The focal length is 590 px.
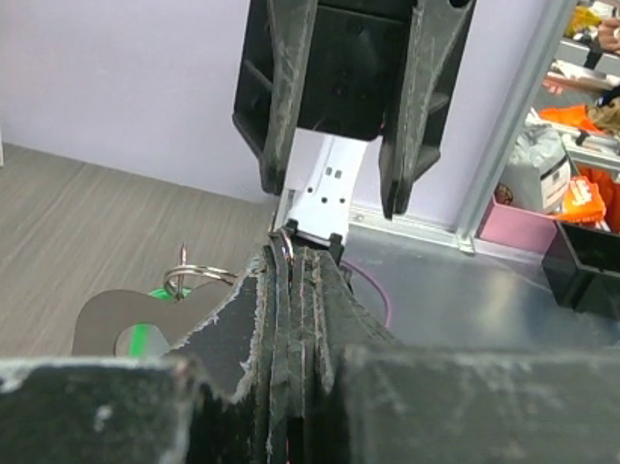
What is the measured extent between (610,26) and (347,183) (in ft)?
1.774

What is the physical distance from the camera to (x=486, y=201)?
90.3 cm

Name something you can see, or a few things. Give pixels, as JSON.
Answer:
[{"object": "ring", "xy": [192, 273]}]

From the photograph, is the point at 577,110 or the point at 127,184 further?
the point at 577,110

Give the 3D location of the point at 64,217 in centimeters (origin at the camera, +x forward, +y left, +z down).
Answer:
(77.0, 32.1, -1.9)

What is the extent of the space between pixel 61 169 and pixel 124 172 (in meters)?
0.089

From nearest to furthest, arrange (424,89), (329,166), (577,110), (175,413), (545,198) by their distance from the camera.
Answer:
(175,413) < (424,89) < (329,166) < (545,198) < (577,110)

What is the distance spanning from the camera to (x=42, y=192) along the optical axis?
0.800 metres

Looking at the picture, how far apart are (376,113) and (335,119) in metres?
0.017

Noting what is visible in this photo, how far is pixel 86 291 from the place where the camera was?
2.212 feet

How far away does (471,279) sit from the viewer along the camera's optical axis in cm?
85.3

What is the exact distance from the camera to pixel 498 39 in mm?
776

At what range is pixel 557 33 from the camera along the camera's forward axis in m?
0.752

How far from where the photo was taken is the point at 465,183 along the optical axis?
90.6 centimetres

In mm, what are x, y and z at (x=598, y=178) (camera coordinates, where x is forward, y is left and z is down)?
(1441, -705, -132)

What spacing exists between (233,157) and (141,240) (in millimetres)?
199

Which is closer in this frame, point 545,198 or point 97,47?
point 97,47

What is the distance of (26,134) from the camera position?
897 mm
